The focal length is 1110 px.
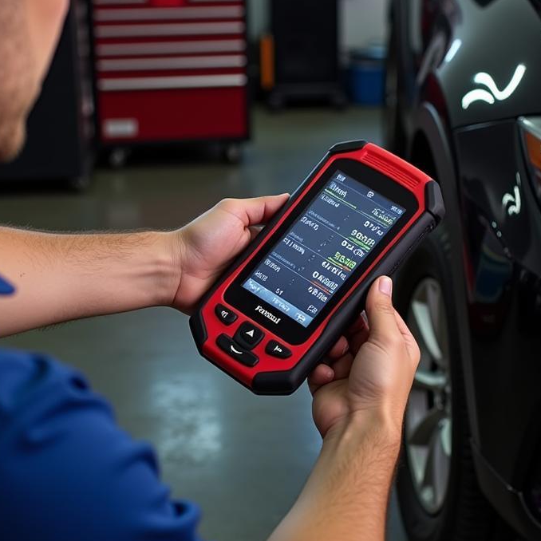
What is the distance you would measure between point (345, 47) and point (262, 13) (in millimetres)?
582

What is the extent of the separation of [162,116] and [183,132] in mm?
119

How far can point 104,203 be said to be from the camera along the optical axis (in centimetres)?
437

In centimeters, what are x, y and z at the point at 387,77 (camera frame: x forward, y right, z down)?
(304, 32, -53)

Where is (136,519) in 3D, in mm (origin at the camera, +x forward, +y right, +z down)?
(564, -68, 126)

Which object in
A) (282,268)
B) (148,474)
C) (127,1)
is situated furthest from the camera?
(127,1)

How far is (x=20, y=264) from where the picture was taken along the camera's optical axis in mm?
1162

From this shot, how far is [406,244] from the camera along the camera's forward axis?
1.12 metres

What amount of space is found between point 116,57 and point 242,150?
32.5 inches

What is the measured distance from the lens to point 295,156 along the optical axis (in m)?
5.16

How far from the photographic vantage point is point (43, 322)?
116 centimetres

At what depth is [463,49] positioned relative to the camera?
5.86 ft

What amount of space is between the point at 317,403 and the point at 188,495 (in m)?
1.21

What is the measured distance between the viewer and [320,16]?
253 inches

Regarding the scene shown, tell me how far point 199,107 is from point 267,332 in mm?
3959

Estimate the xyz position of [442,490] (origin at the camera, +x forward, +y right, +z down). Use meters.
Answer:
(1.83, 0.28, 0.36)

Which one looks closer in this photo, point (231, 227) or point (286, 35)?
point (231, 227)

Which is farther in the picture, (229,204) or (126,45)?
(126,45)

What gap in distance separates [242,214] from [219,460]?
1.15 metres

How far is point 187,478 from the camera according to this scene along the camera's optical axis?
2219 mm

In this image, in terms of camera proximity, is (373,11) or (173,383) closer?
(173,383)

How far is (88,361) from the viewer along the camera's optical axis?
2842 mm

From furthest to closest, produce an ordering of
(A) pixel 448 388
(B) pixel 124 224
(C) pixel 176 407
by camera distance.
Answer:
(B) pixel 124 224, (C) pixel 176 407, (A) pixel 448 388
